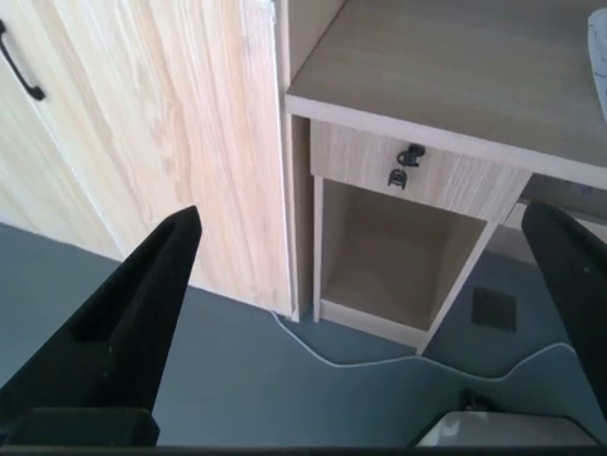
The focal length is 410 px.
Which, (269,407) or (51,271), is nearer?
(269,407)

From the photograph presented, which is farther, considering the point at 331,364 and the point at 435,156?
the point at 331,364

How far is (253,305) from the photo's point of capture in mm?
1175

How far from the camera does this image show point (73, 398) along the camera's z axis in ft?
0.23

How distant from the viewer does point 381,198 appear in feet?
3.90

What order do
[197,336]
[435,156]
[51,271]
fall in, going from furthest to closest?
[51,271]
[197,336]
[435,156]

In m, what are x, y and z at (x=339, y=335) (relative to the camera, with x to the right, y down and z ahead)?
(0.097, 0.290, 1.110)

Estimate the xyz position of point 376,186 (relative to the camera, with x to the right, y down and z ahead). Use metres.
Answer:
(0.106, -0.060, 0.605)

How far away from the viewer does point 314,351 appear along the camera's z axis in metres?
1.09

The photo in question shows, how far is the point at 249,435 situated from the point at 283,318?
305 millimetres

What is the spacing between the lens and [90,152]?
0.80 m

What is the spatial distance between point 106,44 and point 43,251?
98.6 cm

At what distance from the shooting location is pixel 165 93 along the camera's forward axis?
60.3cm

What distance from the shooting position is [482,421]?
0.77 m

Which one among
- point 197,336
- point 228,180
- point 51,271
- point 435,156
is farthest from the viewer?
point 51,271

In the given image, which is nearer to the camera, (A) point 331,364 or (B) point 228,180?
(B) point 228,180

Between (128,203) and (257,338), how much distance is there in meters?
0.48

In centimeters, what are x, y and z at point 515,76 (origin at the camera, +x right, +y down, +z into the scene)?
(28.9, -20.7, 55.3)

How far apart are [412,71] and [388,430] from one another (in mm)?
801

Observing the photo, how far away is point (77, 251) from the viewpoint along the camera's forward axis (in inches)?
51.97

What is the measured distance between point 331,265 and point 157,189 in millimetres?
448

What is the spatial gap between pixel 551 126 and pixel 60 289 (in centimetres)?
130.2

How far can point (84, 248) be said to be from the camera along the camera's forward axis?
4.345 feet
